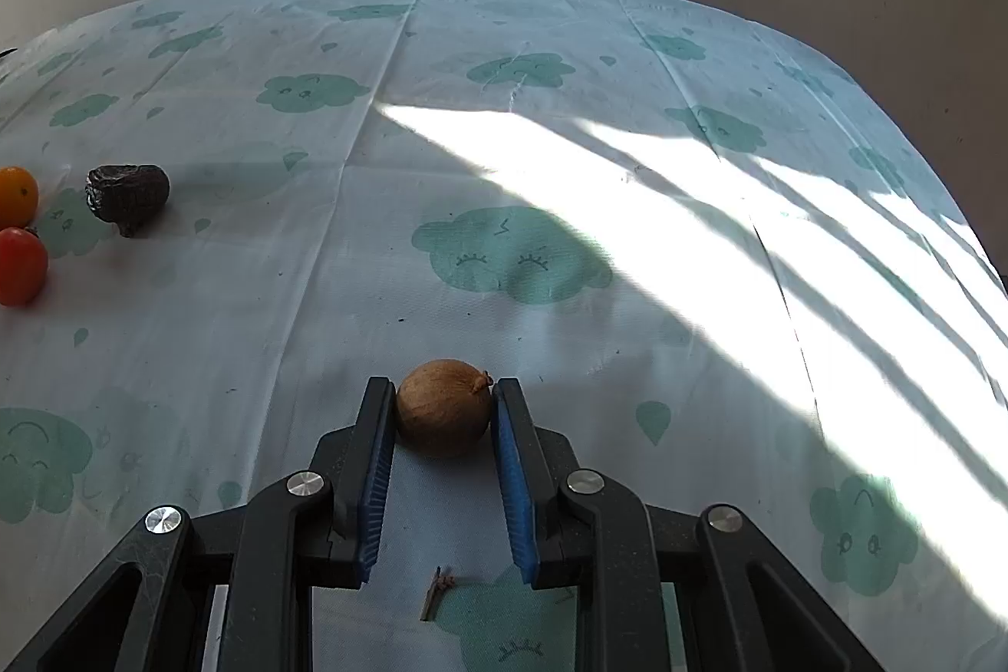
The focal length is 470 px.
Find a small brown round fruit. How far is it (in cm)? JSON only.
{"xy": [443, 416], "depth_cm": 10.7}
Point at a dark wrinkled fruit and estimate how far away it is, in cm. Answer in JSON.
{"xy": [128, 198], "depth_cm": 15.8}
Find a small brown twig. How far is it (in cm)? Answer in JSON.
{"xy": [435, 593], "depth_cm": 9.6}
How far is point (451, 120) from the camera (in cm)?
21.9
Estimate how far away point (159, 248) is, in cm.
16.8
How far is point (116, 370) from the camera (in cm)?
13.2
